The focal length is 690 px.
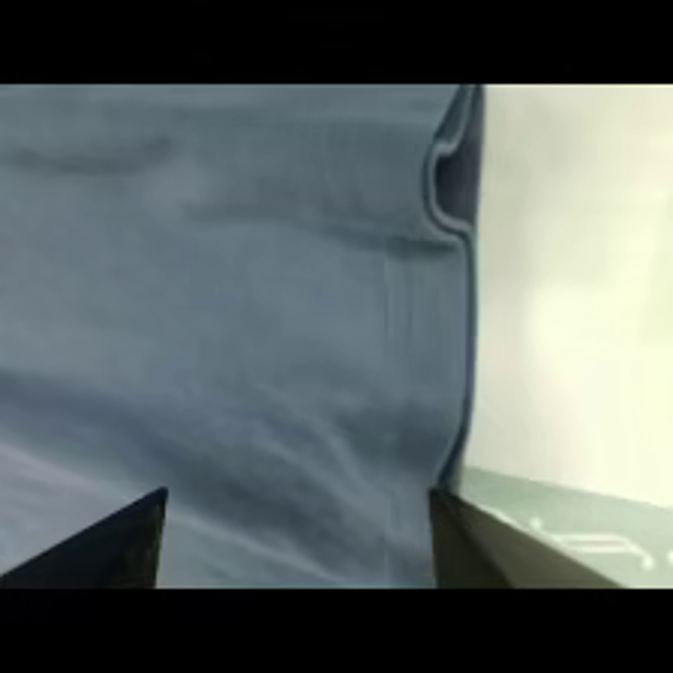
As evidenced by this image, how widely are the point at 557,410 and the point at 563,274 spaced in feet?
0.145

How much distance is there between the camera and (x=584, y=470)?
204 millimetres

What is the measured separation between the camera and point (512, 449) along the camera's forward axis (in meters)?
0.211

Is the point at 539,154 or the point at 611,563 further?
the point at 611,563

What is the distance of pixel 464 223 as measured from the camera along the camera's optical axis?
17.6cm

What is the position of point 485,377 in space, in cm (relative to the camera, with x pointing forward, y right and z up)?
(20.1, 5.6, -0.1)

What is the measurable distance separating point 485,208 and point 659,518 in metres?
0.106

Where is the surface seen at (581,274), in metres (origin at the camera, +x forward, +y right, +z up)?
(0.171, 0.072, 0.025)

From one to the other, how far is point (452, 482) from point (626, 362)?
0.071 m

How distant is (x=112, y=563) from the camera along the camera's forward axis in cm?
15.0

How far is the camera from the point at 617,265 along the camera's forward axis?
16.6cm

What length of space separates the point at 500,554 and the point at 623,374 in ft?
0.221

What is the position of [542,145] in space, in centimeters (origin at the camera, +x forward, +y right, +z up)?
(15.7, 5.7, 5.2)

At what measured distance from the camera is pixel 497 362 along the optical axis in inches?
7.74

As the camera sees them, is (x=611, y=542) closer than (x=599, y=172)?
No

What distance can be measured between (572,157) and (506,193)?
17 millimetres

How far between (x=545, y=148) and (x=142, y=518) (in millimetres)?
129

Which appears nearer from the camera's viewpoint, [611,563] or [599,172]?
[599,172]

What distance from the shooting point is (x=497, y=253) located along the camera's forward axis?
177 mm

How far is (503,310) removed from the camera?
0.186 metres

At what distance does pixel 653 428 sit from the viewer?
189mm
